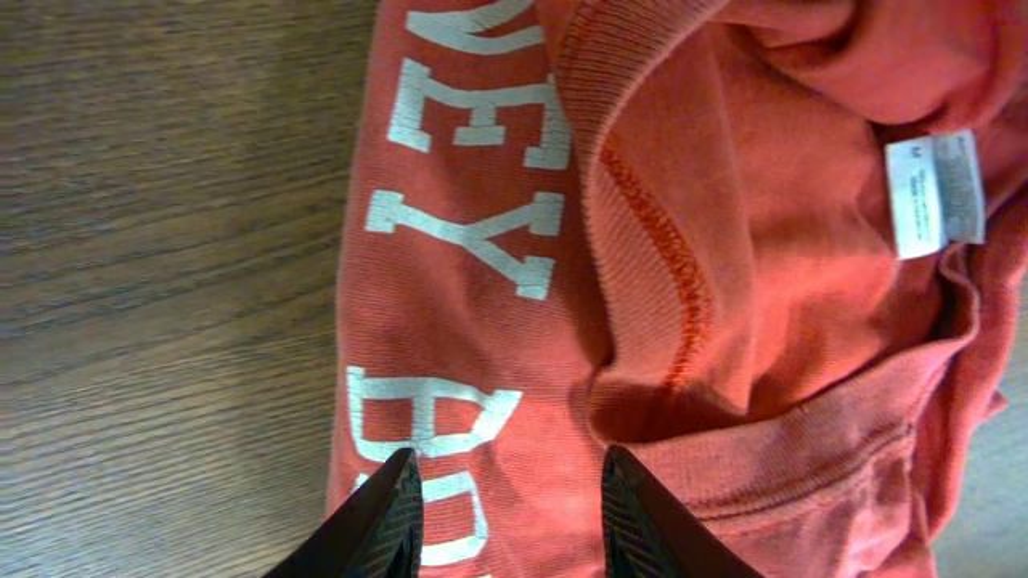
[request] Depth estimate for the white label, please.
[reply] 14.8 cm
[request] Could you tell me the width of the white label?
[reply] 2.6 cm
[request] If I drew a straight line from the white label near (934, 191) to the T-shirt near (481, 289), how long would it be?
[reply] 13.6 cm
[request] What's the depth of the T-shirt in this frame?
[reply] 10.9 cm
